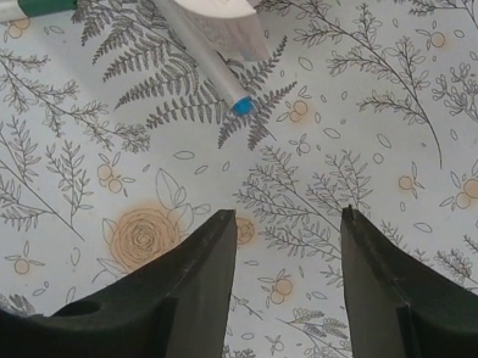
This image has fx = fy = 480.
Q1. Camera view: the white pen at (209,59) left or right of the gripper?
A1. For the white pen at (209,59), it's left.

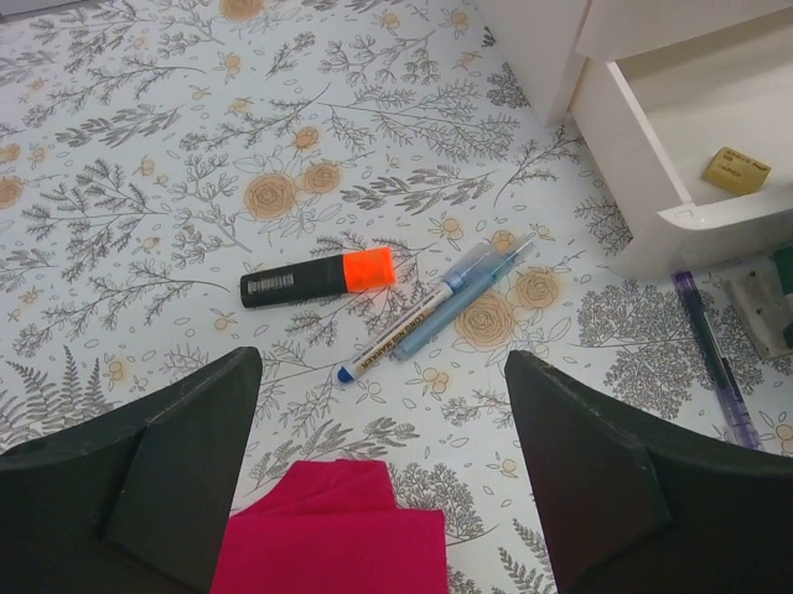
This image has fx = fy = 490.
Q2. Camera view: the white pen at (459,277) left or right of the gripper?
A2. For the white pen at (459,277), it's right.

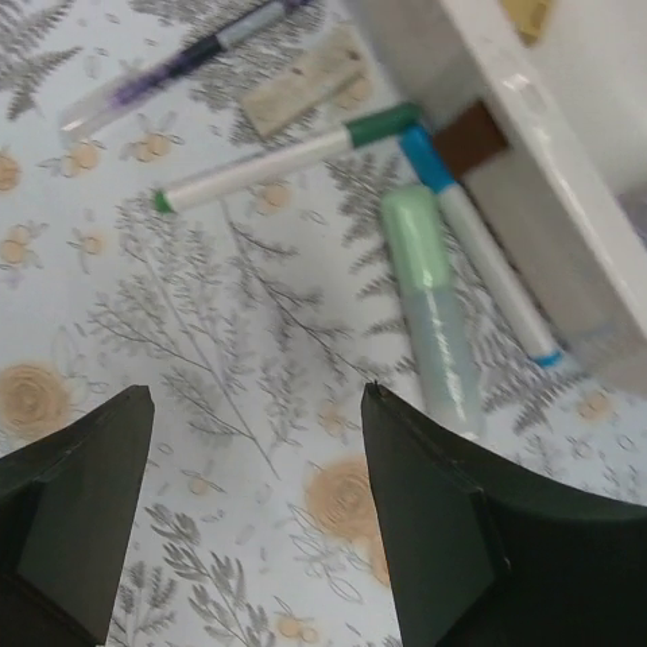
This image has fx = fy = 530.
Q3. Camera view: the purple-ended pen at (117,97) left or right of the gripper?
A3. For the purple-ended pen at (117,97), it's left.

